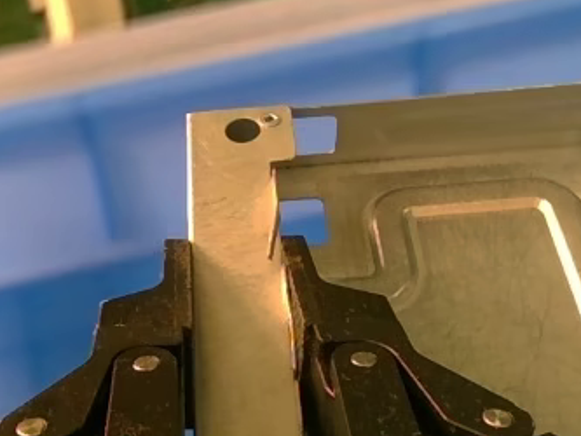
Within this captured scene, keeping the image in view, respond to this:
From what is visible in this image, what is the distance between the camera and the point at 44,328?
270 millimetres

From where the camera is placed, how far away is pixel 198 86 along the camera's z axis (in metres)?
0.259

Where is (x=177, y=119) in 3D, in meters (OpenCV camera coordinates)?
(-0.040, -0.034, 0.264)

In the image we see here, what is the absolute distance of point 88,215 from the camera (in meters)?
0.277

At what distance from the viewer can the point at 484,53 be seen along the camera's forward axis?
28.8 centimetres

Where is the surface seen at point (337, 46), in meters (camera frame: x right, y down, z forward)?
(0.015, -0.059, 0.267)

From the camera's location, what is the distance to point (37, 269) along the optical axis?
284 mm

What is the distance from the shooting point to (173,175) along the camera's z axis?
278 millimetres

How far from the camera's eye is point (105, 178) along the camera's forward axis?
27.0cm

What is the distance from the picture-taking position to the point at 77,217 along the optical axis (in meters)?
0.277

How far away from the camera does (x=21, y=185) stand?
263 mm
